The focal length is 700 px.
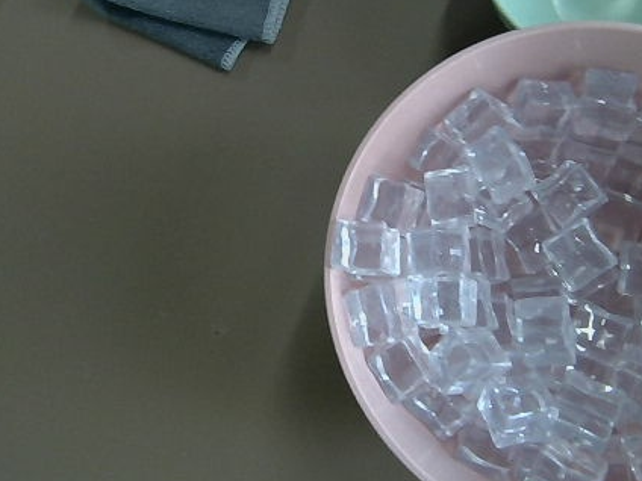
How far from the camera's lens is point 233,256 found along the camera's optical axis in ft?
1.285

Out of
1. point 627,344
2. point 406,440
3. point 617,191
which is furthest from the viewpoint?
point 617,191

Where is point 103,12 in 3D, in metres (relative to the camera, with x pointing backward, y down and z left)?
(-0.428, -0.140, 0.133)

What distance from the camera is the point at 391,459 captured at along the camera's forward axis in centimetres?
35.8

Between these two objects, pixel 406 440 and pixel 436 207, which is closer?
pixel 406 440

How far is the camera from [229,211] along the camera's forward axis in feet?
1.301

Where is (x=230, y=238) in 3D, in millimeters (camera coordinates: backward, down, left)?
(-394, -1, 51)

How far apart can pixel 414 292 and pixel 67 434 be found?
0.223 m

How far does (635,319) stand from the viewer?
0.302 meters

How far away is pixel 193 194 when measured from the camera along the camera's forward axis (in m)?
0.402

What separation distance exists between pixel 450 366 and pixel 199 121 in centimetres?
21.0

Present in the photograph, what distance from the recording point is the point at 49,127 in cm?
42.7

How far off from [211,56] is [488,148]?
18.8cm

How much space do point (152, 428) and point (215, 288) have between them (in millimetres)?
83

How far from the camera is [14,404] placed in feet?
1.317

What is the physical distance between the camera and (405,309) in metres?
0.292

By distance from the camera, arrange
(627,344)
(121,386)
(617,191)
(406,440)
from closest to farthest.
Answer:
(406,440), (627,344), (617,191), (121,386)

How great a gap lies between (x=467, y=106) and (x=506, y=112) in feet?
0.057

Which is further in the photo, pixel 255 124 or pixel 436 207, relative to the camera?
pixel 255 124

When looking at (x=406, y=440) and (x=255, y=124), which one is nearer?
(x=406, y=440)

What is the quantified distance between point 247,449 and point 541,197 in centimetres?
19.8

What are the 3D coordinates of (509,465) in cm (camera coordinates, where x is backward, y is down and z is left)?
(-28.1, 9.0, -7.6)

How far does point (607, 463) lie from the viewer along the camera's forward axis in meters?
0.274
